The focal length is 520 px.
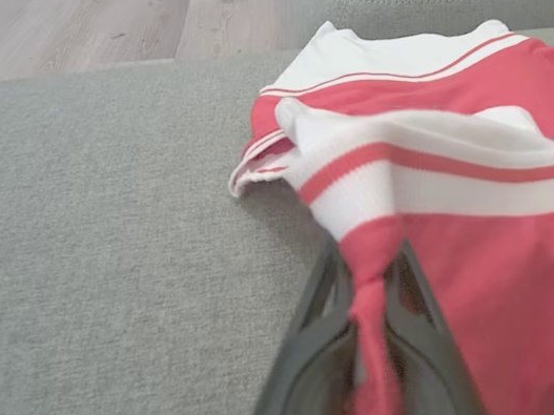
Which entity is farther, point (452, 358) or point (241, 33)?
point (241, 33)

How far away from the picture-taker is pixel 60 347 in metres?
0.178

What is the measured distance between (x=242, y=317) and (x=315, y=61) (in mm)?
183

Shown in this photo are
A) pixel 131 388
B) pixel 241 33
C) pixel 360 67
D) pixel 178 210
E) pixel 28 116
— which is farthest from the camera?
pixel 241 33

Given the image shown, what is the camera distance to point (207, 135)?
0.863 ft

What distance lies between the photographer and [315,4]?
1.838ft

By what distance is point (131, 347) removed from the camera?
0.567ft

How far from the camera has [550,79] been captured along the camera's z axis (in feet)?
0.813

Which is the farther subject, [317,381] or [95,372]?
[95,372]

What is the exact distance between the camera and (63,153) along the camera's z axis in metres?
0.267

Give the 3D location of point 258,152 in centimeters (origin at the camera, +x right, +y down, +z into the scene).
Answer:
(-0.7, -2.3, 21.8)

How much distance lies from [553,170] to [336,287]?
0.079m

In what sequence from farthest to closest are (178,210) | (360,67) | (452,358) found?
1. (360,67)
2. (178,210)
3. (452,358)

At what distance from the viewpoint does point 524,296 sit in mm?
118

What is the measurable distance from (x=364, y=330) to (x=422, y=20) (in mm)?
490

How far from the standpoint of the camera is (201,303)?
18.1cm

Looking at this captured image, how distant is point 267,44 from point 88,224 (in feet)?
3.429

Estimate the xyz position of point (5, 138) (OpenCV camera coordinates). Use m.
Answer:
(-0.139, -0.036, 0.291)

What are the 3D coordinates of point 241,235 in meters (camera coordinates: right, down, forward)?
(-0.013, 0.011, 0.202)

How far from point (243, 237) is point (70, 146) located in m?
0.121

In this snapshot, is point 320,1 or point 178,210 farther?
point 320,1

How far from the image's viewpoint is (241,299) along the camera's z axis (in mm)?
179

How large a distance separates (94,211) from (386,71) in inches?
6.38
